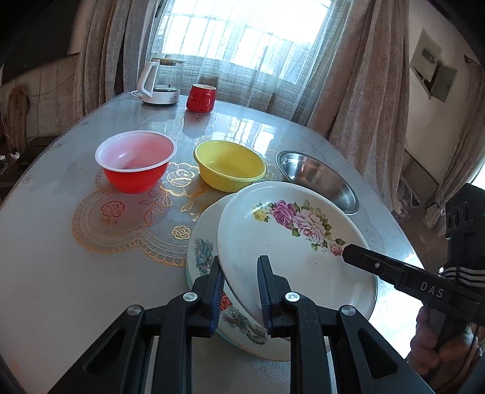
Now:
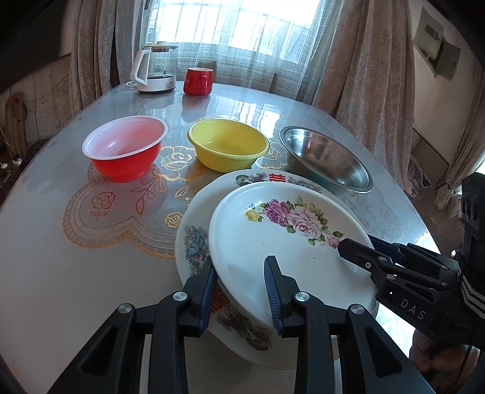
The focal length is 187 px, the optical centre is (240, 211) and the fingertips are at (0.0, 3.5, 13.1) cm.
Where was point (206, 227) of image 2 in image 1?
[212, 239]
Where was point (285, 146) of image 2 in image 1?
[280, 169]
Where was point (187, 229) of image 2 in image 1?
[197, 242]
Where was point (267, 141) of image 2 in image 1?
[264, 165]
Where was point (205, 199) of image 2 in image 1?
[210, 216]
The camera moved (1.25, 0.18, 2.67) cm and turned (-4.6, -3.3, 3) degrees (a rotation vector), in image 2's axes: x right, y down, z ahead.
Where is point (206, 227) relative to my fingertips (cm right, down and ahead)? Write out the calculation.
Match in image 1: (212, 239)
Lens distortion: small
With the camera's turn undone = (212, 239) rotated by (4.6, 3.3, -3) degrees = (224, 225)
Parallax in x = 224 − 206 = 18 px
Pixels from centre = 224 − 240 = -16 px
Depth = (focal length × move right − pixels from centre × move ahead) / parallax = (187 × 1.25 − (-16) × 2.67) / 18 = (233.75 − (-42.72)) / 18 = 276.47 / 18 = 15.4 cm
Right of the camera = (x − centre x) × depth / focal length = (206 − 240) × 15.4 / 187 = -2.8 cm
Down from the camera = (y − centre y) × depth / focal length = (227 − 211) × 15.4 / 187 = 1.3 cm
Offset = (right, down, depth) − fingertips = (-2.8, 1.3, 15.4) − (0.0, 3.5, 13.1) = (-2.8, -2.2, 2.3) cm
Between the fingers? no
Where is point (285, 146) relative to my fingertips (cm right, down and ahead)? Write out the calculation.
Match in image 1: (280, 169)
Lens distortion: small
With the camera's turn undone = (280, 169) rotated by (4.6, 3.3, -3) degrees = (290, 150)
Parallax in x = 290 − 285 = 5 px, too small to triangulate
Estimated depth ≈ 24.0 cm
Right of the camera ≈ 6.2 cm
Down from the camera ≈ -9.0 cm
Offset = (right, down, depth) − fingertips = (6.2, -9.0, 24.0) − (0.0, 3.5, 13.1) = (6.2, -12.5, 10.9) cm
Between the fingers? no
